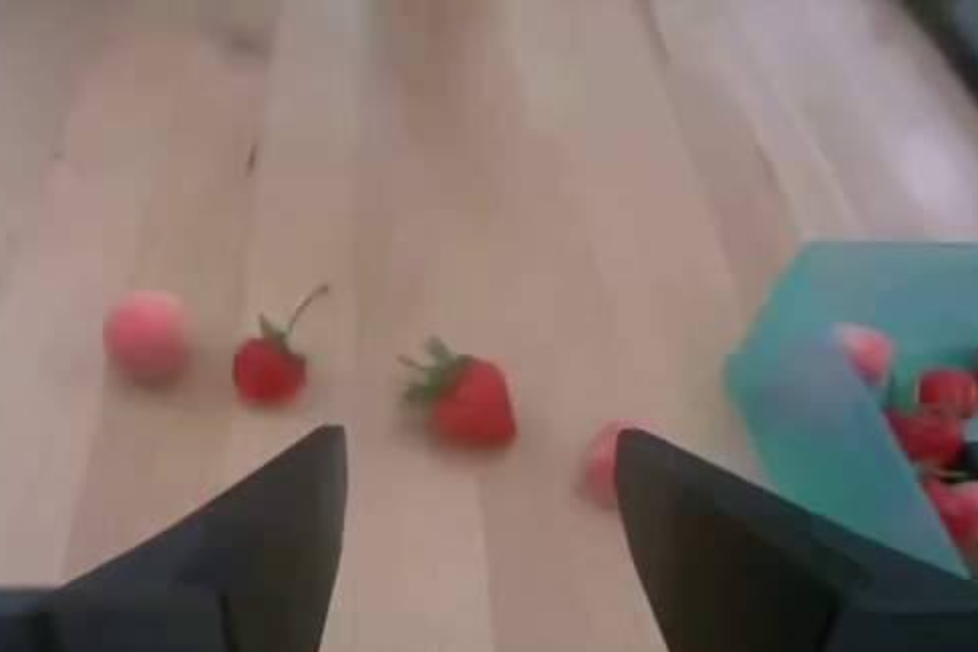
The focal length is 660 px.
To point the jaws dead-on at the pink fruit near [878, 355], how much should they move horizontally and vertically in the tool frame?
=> The alignment correction needed for the pink fruit near [878, 355] in the gripper frame is 184 mm to the right and 40 mm down.
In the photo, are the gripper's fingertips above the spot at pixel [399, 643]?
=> Yes.
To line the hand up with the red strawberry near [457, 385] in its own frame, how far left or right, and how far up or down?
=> Go 1 mm to the right and 39 mm down.
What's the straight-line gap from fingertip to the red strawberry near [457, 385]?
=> I estimate 135 mm.
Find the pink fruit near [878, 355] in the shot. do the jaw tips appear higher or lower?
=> In the shot, the jaw tips appear lower than the pink fruit near [878, 355].
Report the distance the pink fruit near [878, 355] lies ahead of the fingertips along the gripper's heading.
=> 166 mm in the pointing direction.
